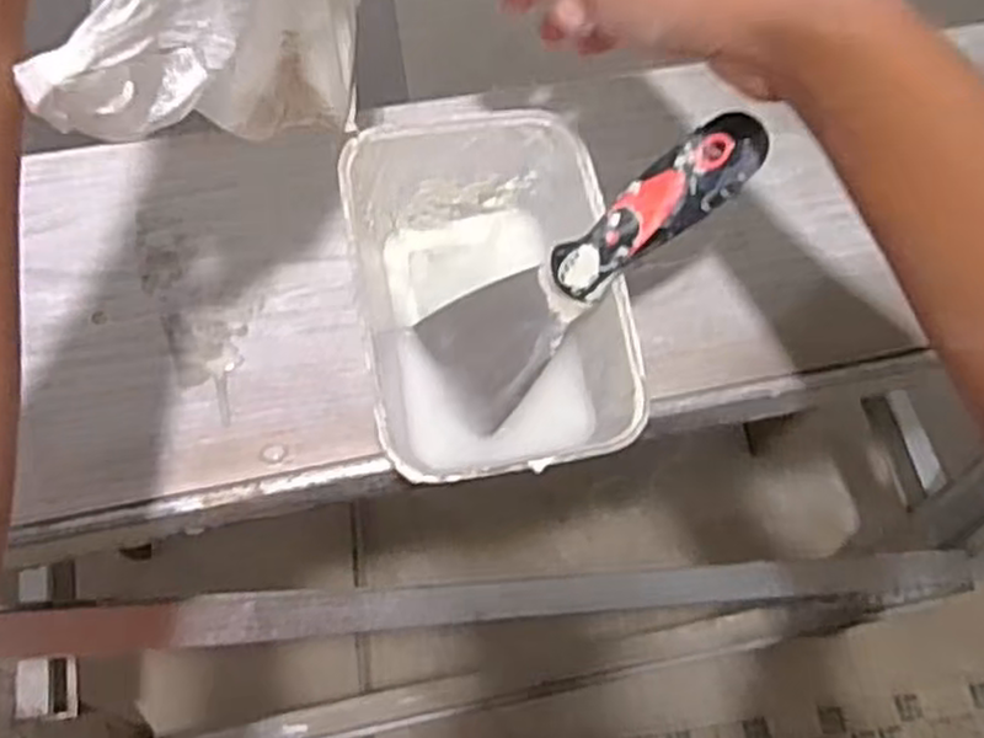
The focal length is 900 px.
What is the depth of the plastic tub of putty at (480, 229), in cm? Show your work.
Opposite edges: (457, 107), (512, 472)
Physical size parallel to the image plane ≈ 17.8 cm
Apparent size = √((512 - 457)² + (472 - 107)²) = 369 px
Distance from the camera = focal length × physical size / apparent size = 900 × 17.8 / 369 = 43.4 cm
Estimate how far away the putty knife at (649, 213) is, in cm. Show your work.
Opposite edges: (459, 405), (753, 116)
Physical size parallel to the image plane ≈ 18.7 cm
Apparent size = √((753 - 459)² + (405 - 116)²) = 412 px
Distance from the camera = focal length × physical size / apparent size = 900 × 18.7 / 412 = 40.8 cm
